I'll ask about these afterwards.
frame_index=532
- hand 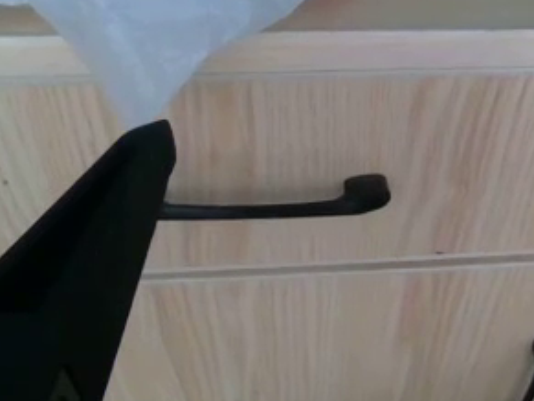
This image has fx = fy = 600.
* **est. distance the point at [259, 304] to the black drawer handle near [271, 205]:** 9.4 cm.
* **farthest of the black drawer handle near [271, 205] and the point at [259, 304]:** The point at [259, 304].
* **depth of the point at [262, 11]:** 18.3 cm.
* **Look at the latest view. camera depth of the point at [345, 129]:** 24.8 cm.
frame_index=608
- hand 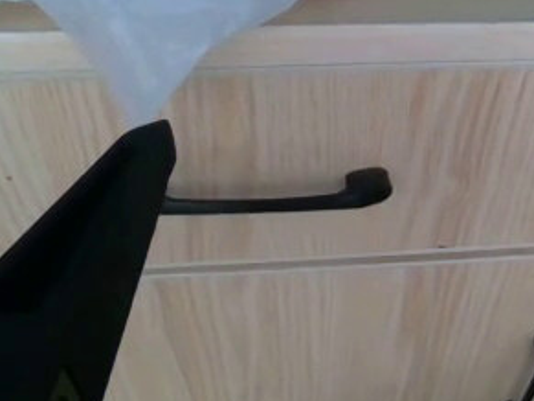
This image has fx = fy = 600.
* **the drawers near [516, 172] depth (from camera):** 27.0 cm.
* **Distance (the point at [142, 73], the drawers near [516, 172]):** 18.1 cm.
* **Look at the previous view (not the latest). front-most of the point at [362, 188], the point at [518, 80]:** The point at [518, 80].
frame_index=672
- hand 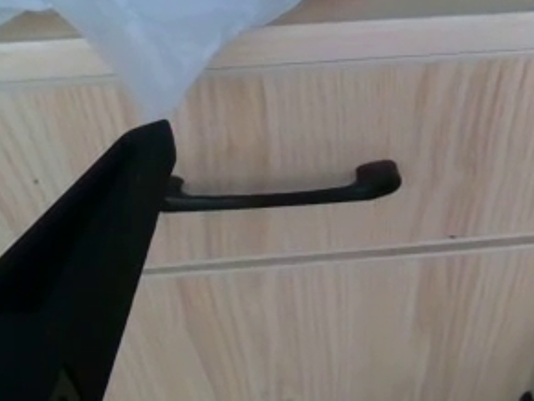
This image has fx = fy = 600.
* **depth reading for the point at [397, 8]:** 23.5 cm.
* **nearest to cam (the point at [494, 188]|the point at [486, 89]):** The point at [486, 89].
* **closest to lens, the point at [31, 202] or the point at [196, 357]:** The point at [31, 202].
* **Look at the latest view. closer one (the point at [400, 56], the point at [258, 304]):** The point at [400, 56].
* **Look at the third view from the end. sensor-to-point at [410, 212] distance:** 28.6 cm.
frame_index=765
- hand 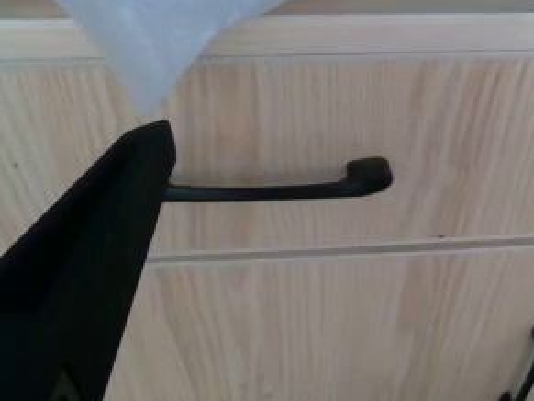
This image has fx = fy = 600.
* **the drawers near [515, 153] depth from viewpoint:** 26.9 cm.
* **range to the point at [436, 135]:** 26.2 cm.
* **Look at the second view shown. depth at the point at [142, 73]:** 17.3 cm.
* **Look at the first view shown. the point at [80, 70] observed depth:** 23.1 cm.
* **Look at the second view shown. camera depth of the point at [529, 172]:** 27.0 cm.
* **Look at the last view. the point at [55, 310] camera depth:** 8.6 cm.
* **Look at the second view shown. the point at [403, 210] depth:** 28.9 cm.
